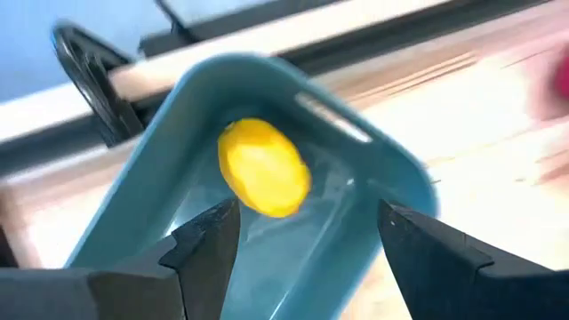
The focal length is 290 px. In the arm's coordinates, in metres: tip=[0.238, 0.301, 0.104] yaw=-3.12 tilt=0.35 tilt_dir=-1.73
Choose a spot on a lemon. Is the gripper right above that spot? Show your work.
Lemon: pixel (265, 173)
Where the gripper would land: (296, 194)
Offset right in the image: about -0.019 m
Offset up in the image: about 0.013 m
Image right, in the arm's axes = (cos(yaw), sin(yaw)) = (cos(-3.12), sin(-3.12)) = (-1.000, -0.022)
Image up, in the arm's axes = (-sin(yaw), cos(yaw)) = (0.022, -1.000)
Move = offset right * image right + offset up * image up = -0.019 * (-1.000, -0.022) + 0.013 * (0.022, -1.000) = (0.019, -0.013) m
Goal = tip + move = (0.238, 0.301) + (0.019, -0.013) = (0.257, 0.288) m
Length of the move = sqrt(0.019^2 + (-0.013)^2) = 0.023 m
Lined up (within 0.02 m)? 0.023 >= 0.02, so no
